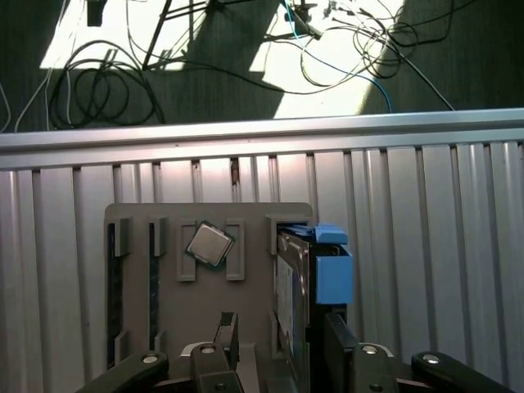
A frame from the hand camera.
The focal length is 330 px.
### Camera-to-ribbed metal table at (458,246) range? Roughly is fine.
The depth is 0.35 m.

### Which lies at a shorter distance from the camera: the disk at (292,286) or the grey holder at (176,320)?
The disk, I think.

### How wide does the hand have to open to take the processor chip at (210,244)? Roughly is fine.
Approximately 0.04 m.

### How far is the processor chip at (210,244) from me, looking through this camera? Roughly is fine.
Around 0.31 m.

